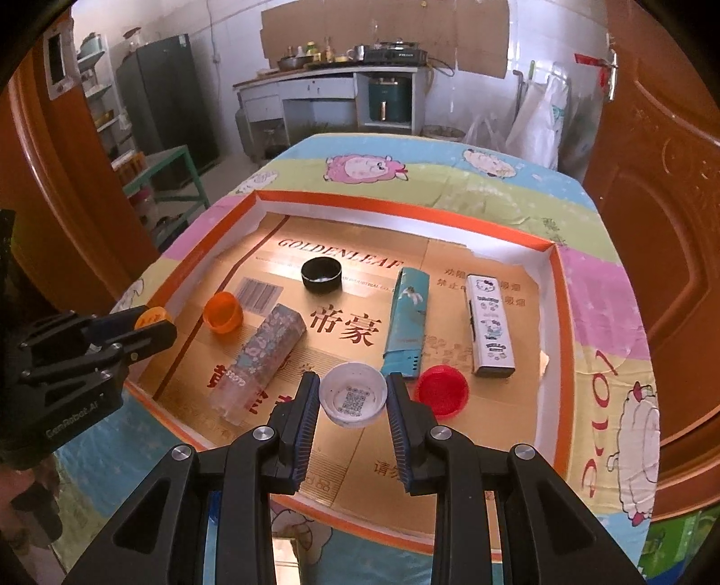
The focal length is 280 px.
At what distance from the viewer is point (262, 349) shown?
159 millimetres

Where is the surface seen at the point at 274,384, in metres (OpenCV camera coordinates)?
(-0.051, 0.048, 0.166)

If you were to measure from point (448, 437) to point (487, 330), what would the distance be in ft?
0.358

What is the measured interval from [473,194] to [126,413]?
419 mm

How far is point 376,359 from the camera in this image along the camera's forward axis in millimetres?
169

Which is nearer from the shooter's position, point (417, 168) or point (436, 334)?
point (436, 334)

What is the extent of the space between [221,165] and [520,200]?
2.697m

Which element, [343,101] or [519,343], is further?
[343,101]

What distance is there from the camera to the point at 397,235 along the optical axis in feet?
0.798

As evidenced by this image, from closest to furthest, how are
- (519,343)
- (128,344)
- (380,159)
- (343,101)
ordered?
(128,344), (519,343), (380,159), (343,101)

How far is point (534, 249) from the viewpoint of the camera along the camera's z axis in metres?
0.196

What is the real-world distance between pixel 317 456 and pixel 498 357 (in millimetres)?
120

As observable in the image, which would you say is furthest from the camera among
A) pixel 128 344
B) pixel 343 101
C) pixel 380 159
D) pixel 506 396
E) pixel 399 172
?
pixel 343 101

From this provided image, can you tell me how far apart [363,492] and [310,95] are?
179.6cm

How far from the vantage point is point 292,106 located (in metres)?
1.447

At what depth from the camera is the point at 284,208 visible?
273 mm

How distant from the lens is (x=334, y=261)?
0.678 ft

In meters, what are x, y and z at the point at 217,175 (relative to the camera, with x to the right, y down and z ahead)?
(-1.215, -1.176, 2.042)

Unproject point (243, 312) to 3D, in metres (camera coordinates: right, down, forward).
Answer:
(-0.084, 0.004, 0.199)

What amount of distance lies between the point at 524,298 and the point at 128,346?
0.274 m

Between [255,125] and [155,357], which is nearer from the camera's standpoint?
[155,357]

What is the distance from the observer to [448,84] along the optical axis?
4.211 feet

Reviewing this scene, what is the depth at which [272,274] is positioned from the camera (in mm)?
219
